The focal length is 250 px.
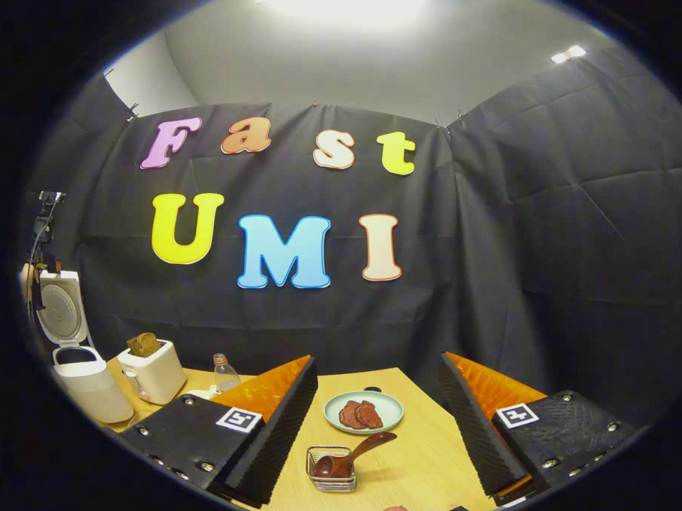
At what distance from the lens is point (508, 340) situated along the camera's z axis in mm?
626

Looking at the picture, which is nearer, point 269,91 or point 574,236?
point 574,236

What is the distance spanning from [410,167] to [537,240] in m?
0.709

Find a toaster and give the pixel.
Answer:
[152, 368]

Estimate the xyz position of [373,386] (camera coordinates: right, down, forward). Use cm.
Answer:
(8.5, 45.7, 63.6)

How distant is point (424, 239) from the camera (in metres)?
0.988

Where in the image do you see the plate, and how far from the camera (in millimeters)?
(364, 411), 467 millimeters

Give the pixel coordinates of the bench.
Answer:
[418, 462]

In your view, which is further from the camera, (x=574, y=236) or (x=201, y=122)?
(x=201, y=122)

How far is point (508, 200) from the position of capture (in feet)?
2.464

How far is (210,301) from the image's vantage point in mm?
821

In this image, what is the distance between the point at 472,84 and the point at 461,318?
250.6 cm

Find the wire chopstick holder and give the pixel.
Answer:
(330, 470)

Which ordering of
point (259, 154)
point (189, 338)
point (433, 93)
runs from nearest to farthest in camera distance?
point (189, 338) < point (259, 154) < point (433, 93)

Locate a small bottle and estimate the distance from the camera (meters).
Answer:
(222, 371), 0.430 meters

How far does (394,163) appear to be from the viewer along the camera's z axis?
41.81 inches

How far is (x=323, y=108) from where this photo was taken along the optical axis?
1.059 metres

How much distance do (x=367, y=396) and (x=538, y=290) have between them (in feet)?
2.151

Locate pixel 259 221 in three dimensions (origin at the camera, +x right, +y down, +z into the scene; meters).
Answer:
(-0.323, -0.151, 0.901)

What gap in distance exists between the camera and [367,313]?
901 millimetres

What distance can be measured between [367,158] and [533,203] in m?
0.760

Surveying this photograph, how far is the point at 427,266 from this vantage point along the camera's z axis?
0.966 metres
